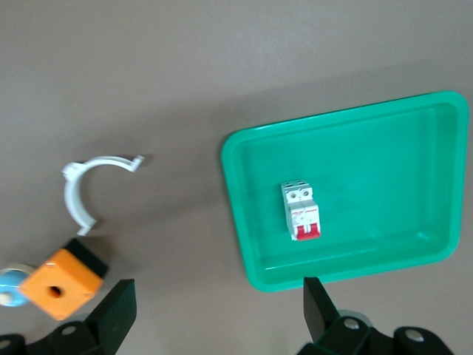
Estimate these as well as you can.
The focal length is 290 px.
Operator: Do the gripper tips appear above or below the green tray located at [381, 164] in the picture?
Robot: below
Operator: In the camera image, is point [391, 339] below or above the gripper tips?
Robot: below
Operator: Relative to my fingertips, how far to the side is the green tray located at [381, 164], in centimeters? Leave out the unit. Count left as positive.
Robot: -22.6
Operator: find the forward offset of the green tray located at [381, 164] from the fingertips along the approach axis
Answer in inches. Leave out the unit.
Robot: 10.4
